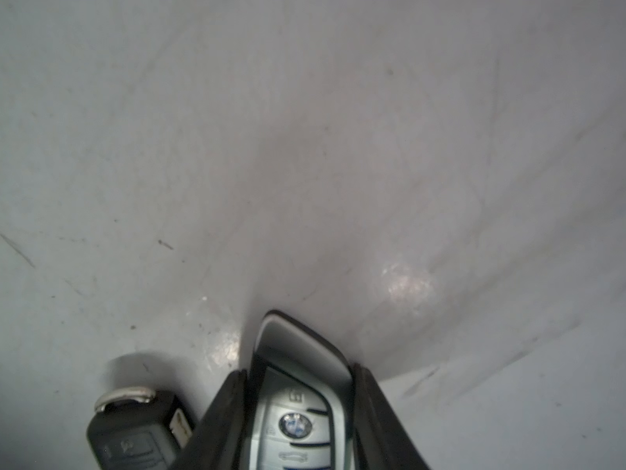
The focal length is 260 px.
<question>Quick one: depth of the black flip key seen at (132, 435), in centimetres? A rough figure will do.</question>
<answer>Roughly 9 cm.</answer>
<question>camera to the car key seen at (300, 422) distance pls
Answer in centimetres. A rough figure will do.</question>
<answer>Depth: 8 cm.</answer>
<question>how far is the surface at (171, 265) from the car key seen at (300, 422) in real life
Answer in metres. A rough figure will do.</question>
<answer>0.06 m or so.</answer>
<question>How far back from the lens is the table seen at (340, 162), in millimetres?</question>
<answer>It's about 74 mm away.</answer>
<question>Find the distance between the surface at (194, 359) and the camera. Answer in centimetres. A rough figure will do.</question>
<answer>It's 9 cm away.</answer>
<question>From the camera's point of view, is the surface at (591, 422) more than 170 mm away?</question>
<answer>nope</answer>
